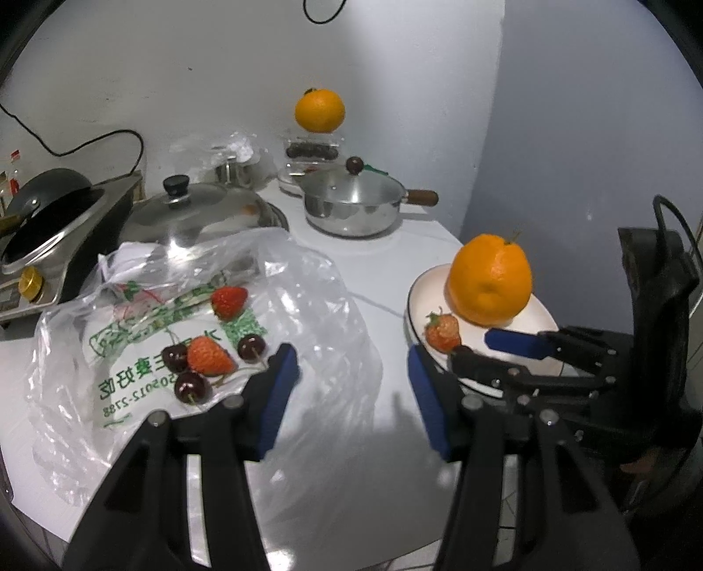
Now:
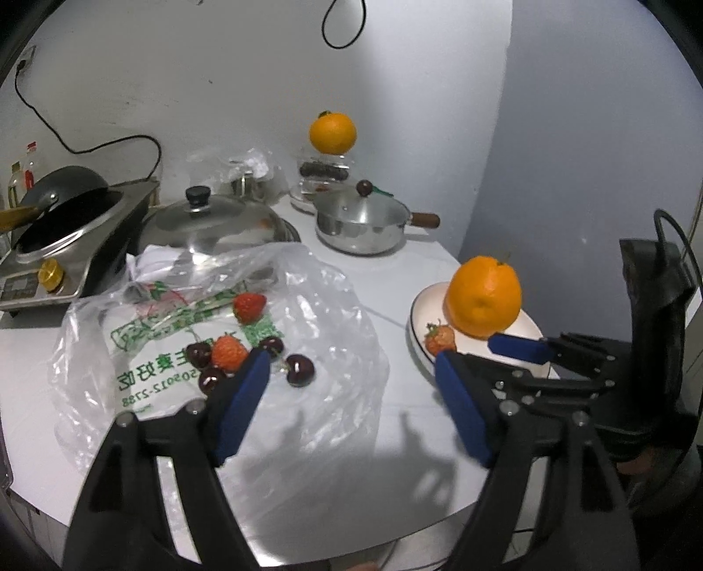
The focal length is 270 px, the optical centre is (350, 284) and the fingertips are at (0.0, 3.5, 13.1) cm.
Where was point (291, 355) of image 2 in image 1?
[272, 356]
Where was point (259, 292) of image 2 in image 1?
[239, 285]
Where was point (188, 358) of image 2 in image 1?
[165, 362]
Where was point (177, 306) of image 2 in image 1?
[152, 306]
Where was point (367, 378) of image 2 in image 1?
[356, 382]
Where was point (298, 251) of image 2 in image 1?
[278, 237]
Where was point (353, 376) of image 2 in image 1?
[341, 379]
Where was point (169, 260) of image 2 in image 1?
[142, 257]
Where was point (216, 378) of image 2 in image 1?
[193, 385]
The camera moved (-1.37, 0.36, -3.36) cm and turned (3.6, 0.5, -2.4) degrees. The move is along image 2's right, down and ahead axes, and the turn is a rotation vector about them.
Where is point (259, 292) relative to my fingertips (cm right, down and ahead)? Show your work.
Same point in image 1: (239, 285)
Lens distortion: too large to triangulate
Depth ≈ 29.9 cm
Right of the camera ≈ -10.5 cm
Down from the camera ≈ 1.0 cm
Offset = (right, down, depth) - fingertips = (-10.5, 1.0, 29.9) - (0.0, 3.5, 13.1) = (-10.5, -2.5, 16.8) cm
If I closed now, would that point be between the fingertips? no
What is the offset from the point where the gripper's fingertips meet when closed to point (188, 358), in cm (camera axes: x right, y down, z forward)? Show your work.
Same point in image 1: (165, 362)
Lens distortion: too large to triangulate
Depth ≈ 21.7 cm
Right of the camera ≈ -15.4 cm
Down from the camera ≈ 7.1 cm
Offset = (right, down, depth) - fingertips = (-15.4, 7.1, 21.7) - (0.0, 3.5, 13.1) = (-15.4, 3.6, 8.6) cm
If I closed now, would that point be between the fingertips? no
